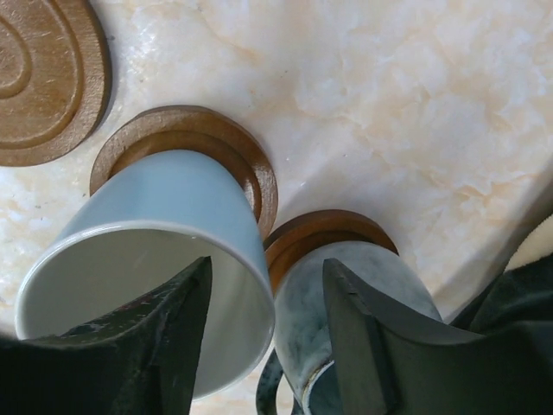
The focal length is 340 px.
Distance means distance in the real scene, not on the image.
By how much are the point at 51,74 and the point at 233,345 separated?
0.15m

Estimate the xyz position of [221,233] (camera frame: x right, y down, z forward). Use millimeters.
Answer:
(-18, 7, 109)

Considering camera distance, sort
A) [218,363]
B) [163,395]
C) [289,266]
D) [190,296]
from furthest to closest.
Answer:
1. [289,266]
2. [218,363]
3. [190,296]
4. [163,395]

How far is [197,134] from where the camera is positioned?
0.18m

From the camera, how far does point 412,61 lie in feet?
0.62

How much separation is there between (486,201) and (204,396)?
0.735 ft

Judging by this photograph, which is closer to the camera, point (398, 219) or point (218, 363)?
point (218, 363)

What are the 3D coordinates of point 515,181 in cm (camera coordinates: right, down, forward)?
(16.8, -2.0, 23.6)

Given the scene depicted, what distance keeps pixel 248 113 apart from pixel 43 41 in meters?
0.10

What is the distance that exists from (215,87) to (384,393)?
0.16 metres

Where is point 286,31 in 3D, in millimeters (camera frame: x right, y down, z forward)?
(5, -93, 175)

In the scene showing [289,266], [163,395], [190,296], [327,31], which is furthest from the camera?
[289,266]

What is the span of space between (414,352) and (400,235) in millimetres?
196

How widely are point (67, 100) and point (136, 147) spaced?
0.126ft

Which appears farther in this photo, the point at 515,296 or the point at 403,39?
the point at 515,296

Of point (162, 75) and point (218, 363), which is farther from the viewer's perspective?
point (162, 75)

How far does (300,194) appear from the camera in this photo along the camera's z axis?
0.722 ft

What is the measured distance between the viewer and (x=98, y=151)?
19.1 centimetres

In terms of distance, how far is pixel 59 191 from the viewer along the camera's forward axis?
200mm

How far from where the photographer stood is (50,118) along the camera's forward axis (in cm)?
17.2

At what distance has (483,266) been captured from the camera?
0.27 metres

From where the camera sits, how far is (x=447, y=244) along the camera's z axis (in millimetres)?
254

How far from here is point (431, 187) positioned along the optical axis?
229mm
